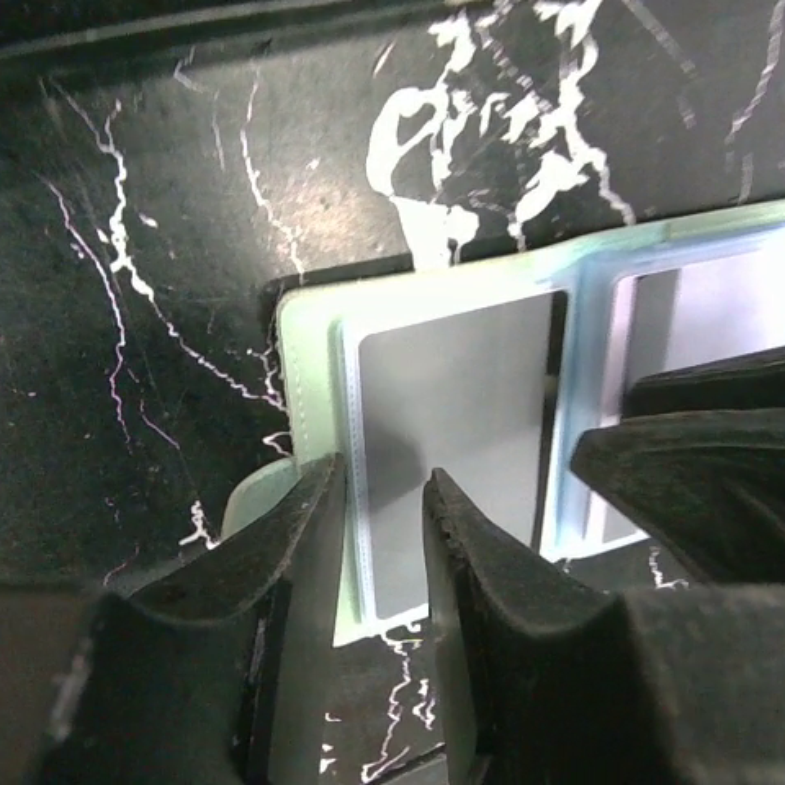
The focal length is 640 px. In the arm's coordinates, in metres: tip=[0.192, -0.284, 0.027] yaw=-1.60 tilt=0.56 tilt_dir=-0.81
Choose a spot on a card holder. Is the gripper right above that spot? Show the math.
Card holder: at (563, 393)
Where the gripper would land: (374, 469)
Offset right in the picture ≈ 0.052 m
Offset up in the picture ≈ 0.011 m
Picture right, in the arm's axes = (cos(yaw), sin(yaw)) = (cos(-1.60), sin(-1.60)) = (-0.029, -1.000)
Picture up, in the arm's axes = (-sin(yaw), cos(yaw)) = (1.000, -0.029)
Move = offset right × picture right + offset up × picture up = 0.052 × (-0.029, -1.000) + 0.011 × (1.000, -0.029) = (0.009, -0.052) m
Goal = tip + move = (0.192, -0.284) + (0.009, -0.052) = (0.201, -0.336) m
Distance to move = √(0.009² + (-0.052)²) = 0.053 m
Lined up (within 0.02 m)? 0.053 ≥ 0.02, so no
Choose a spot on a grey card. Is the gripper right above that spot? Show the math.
Grey card: at (448, 393)
Where the gripper would land: (374, 469)
Offset right in the picture ≈ 0.018 m
Offset up in the picture ≈ 0.018 m
Picture right, in the arm's axes = (cos(yaw), sin(yaw)) = (cos(-1.60), sin(-1.60)) = (-0.029, -1.000)
Picture up, in the arm's axes = (-sin(yaw), cos(yaw)) = (1.000, -0.029)
Move = offset right × picture right + offset up × picture up = 0.018 × (-0.029, -1.000) + 0.018 × (1.000, -0.029) = (0.017, -0.019) m
Goal = tip + move = (0.192, -0.284) + (0.017, -0.019) = (0.209, -0.303) m
Distance to move = √(0.017² + (-0.019)²) = 0.025 m
Lined up (within 0.02 m)? 0.025 ≥ 0.02, so no
